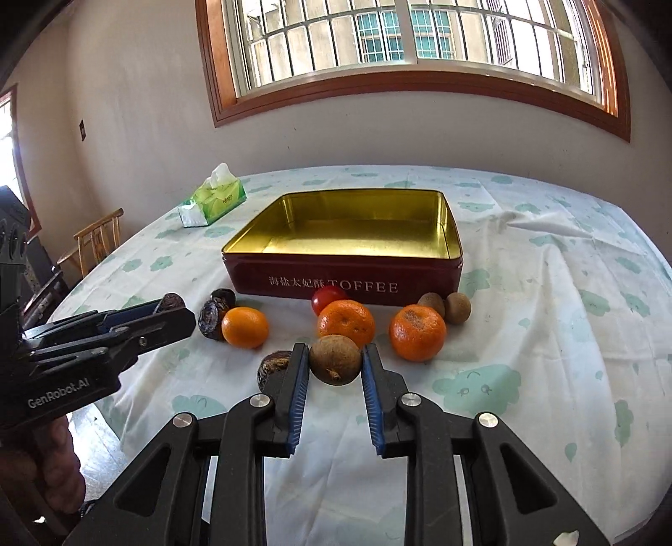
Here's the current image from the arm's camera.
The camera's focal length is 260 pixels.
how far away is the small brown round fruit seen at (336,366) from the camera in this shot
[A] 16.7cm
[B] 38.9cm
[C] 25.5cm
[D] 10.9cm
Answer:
D
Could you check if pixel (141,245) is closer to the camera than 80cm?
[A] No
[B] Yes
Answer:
B
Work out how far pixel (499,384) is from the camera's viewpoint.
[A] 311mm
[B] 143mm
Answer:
B
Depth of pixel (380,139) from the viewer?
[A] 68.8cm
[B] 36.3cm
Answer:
A
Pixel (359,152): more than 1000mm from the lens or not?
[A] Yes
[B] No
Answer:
B
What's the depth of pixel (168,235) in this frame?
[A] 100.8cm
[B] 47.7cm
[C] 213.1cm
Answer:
B
